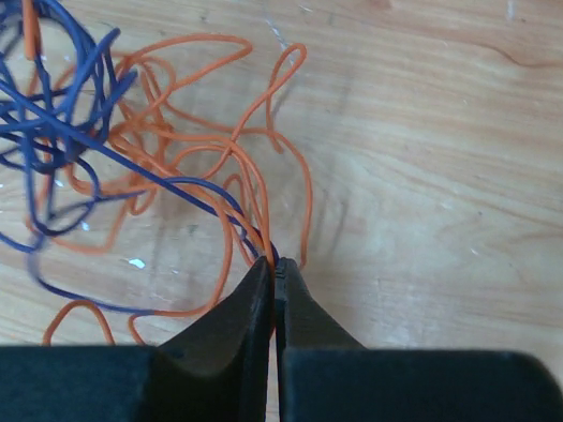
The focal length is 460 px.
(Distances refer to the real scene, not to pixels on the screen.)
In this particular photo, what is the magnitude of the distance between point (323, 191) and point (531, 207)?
78 millimetres

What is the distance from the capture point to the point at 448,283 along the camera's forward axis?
0.169 m

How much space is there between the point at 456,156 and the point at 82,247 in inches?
5.91

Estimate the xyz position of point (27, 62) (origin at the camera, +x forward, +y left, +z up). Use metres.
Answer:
(0.196, 0.107, 0.063)

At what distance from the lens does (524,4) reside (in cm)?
17.7

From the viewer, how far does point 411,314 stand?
169 mm

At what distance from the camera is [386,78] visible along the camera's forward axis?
179mm

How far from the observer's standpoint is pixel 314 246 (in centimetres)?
17.5

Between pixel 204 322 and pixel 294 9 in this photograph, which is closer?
pixel 204 322

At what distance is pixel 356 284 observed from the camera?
0.565ft

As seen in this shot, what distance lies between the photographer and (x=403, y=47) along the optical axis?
180mm

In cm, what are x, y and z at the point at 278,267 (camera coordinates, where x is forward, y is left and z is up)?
(13.8, 0.1, -1.7)

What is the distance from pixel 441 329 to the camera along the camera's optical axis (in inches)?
6.59

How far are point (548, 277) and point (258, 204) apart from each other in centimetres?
11.1

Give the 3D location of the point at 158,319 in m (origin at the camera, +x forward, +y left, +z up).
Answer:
(0.178, 0.047, -0.042)

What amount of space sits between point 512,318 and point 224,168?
12.1 cm

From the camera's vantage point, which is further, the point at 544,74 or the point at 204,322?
the point at 544,74

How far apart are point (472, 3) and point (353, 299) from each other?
4.94 inches

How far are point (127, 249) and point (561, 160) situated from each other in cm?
17.0

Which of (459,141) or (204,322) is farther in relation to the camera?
(459,141)

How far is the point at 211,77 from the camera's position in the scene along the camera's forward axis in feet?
0.612
